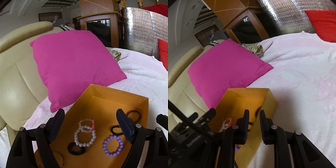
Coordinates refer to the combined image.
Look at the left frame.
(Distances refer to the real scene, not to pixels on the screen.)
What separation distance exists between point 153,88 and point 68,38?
464 mm

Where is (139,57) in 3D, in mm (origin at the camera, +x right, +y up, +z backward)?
(374, 187, -423)

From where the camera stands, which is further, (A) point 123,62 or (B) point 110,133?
(A) point 123,62

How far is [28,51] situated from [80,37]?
303 millimetres

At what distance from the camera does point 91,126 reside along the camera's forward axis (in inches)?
8.12

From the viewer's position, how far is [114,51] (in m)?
0.430

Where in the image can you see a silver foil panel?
(148, 32)

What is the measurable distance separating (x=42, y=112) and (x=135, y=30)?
1.078 metres

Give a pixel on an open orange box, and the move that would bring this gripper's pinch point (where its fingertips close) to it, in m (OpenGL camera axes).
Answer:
(117, 94), offset (0.096, 0.010, -0.107)

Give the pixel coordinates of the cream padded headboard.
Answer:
(12, 80)

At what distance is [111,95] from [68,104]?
15.9 cm

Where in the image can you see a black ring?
(75, 150)

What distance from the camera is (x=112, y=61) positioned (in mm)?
359

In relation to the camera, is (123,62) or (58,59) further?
(123,62)

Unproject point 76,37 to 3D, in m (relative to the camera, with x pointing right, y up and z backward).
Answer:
(-0.038, 0.215, -0.323)

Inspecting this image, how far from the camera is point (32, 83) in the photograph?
0.300 metres

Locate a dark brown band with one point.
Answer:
[135,114]

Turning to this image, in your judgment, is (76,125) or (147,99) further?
(76,125)

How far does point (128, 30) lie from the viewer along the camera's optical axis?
0.652 metres

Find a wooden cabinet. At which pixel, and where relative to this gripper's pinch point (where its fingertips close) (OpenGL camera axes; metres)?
[100,27], offset (0.146, 0.629, -0.523)

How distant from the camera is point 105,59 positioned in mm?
341

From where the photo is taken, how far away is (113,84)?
354mm

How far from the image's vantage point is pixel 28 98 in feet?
0.921
